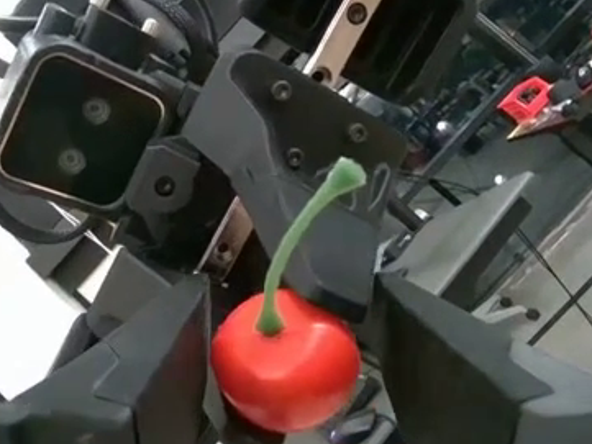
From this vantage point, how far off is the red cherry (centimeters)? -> 8.4 centimetres.
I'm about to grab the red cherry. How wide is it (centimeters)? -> 2.5 centimetres.
